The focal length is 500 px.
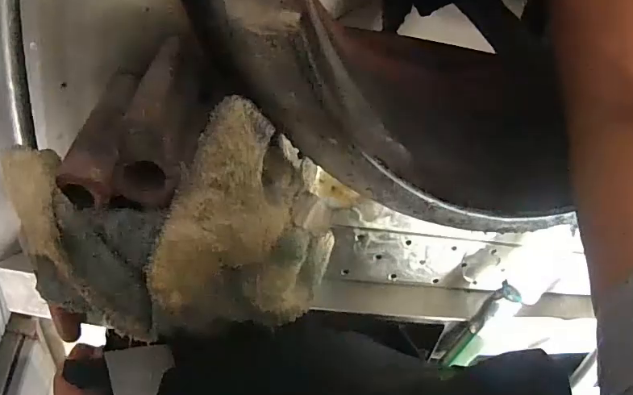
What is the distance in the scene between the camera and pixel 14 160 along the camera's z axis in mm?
236

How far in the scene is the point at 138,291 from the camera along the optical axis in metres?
0.25

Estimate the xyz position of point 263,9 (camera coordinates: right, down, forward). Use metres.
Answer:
(-0.026, -0.095, 0.236)

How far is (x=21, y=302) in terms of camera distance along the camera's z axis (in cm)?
45.1

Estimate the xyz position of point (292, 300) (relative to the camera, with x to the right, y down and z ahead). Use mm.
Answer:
(-15, 66, 312)

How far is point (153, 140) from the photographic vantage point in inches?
9.51

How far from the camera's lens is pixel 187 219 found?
24.9 centimetres

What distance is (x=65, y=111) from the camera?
354mm

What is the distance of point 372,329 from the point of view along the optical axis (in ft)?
1.67

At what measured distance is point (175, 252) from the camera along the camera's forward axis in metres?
0.25

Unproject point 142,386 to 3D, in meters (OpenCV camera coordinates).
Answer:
(-0.182, 0.198, 0.471)

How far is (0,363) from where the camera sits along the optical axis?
4.090 feet
